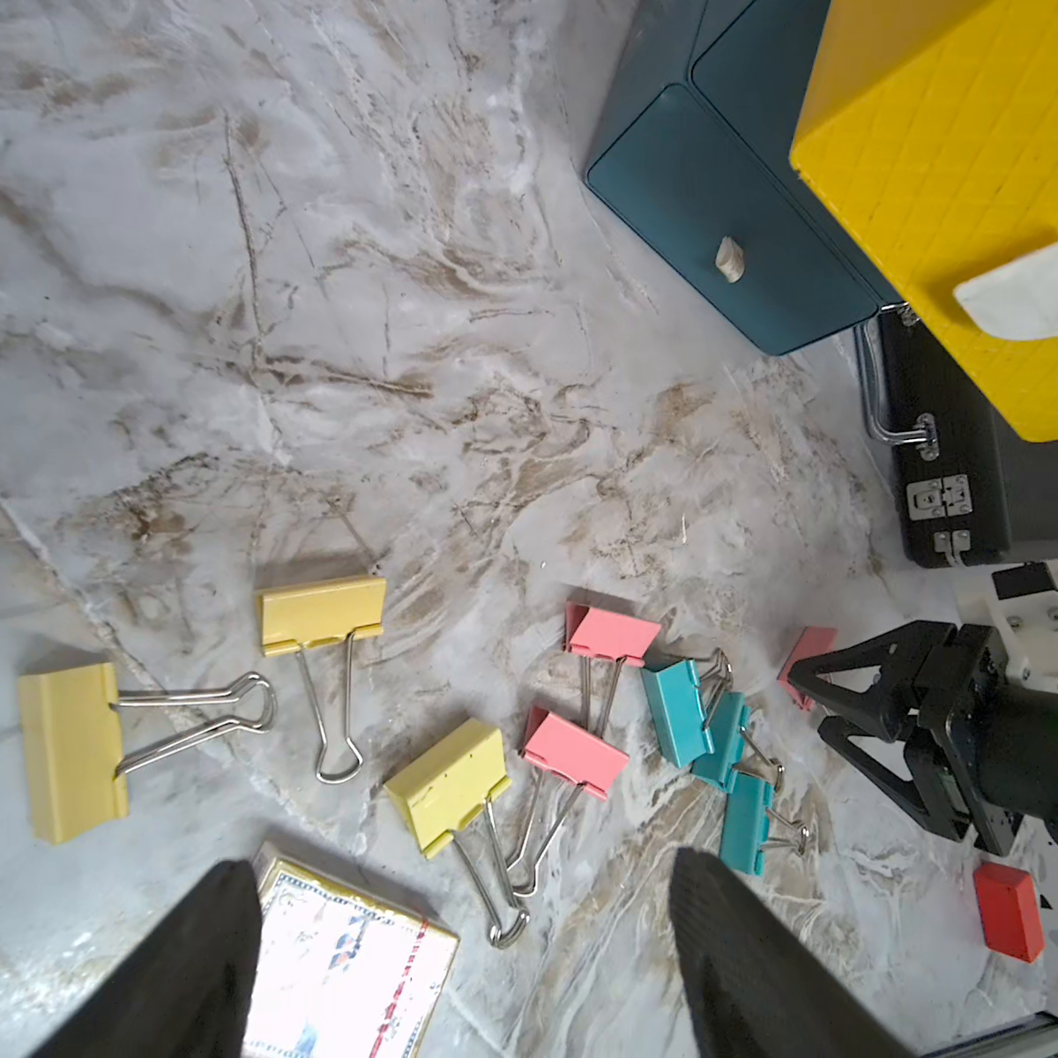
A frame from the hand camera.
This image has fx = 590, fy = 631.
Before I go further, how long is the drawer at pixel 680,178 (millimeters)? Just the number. 180
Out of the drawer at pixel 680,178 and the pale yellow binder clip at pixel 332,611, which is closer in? pale yellow binder clip
